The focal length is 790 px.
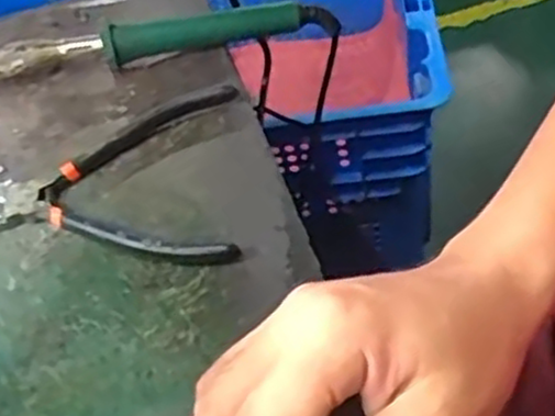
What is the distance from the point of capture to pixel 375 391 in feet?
0.90

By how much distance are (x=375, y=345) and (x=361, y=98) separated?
79.9 centimetres

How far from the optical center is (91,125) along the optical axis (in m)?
0.50

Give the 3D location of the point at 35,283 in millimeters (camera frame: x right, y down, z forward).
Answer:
(-121, 38, 425)

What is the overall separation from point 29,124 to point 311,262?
21.8 cm

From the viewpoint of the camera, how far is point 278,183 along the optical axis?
43.4 centimetres

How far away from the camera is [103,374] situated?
0.38 metres

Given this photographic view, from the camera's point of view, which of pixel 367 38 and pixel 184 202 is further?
pixel 367 38

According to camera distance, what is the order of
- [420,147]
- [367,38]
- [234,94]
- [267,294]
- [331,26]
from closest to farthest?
[267,294]
[234,94]
[331,26]
[420,147]
[367,38]

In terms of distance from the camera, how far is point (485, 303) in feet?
0.98

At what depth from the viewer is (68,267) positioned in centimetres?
42.8

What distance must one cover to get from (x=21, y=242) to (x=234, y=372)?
0.20 m

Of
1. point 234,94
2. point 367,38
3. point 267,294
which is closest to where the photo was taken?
point 267,294

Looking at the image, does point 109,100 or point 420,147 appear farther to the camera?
point 420,147

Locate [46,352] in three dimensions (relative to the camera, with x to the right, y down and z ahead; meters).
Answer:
(-0.106, 0.067, 0.393)

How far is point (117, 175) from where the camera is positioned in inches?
18.31

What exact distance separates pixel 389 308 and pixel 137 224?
0.20 meters

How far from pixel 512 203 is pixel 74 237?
23.3 cm

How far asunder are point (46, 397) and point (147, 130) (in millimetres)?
171

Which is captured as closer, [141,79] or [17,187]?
[17,187]

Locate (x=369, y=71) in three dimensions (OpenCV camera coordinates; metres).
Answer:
(0.127, -0.187, 1.062)

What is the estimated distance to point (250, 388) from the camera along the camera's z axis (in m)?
0.28

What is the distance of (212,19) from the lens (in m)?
0.52
